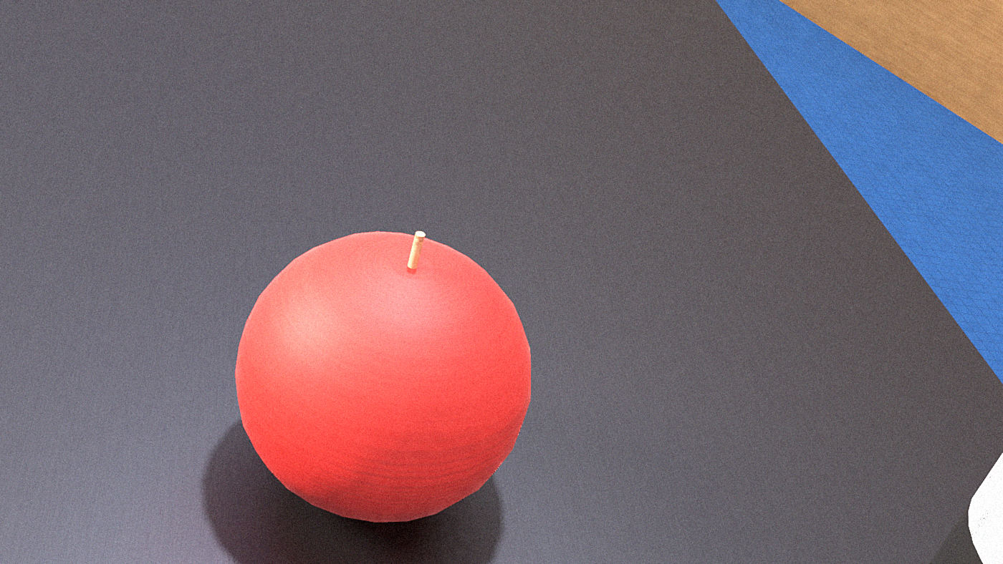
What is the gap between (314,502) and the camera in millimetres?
300

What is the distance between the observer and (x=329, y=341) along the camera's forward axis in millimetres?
280

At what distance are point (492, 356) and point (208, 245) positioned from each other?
161mm

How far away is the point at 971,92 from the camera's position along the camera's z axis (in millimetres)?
3404

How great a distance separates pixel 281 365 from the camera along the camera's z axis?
11.20 inches

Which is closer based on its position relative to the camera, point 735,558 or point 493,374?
point 493,374

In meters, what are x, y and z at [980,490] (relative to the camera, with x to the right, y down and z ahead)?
(0.138, 0.060, 0.327)

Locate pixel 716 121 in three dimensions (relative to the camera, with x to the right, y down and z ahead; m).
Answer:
(0.117, -0.087, 0.618)

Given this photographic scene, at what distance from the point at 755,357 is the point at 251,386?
0.718ft

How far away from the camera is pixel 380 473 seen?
284 millimetres

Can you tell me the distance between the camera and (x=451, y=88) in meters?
0.569

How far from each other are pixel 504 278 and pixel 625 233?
0.077 metres

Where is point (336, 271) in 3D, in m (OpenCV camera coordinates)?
(-0.043, -0.003, 0.293)

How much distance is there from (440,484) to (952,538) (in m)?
0.155

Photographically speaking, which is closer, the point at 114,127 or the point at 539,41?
the point at 114,127

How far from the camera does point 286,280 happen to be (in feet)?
0.983

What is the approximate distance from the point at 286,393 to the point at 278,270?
0.436 feet

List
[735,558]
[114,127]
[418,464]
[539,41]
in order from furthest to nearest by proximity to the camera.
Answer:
[539,41]
[114,127]
[735,558]
[418,464]

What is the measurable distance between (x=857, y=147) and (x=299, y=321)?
296.7 centimetres

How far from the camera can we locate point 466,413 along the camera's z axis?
28.6 centimetres

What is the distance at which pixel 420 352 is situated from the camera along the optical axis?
0.920ft

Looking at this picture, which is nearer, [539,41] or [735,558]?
[735,558]

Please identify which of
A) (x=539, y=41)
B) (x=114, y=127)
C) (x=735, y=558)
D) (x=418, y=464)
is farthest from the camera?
(x=539, y=41)
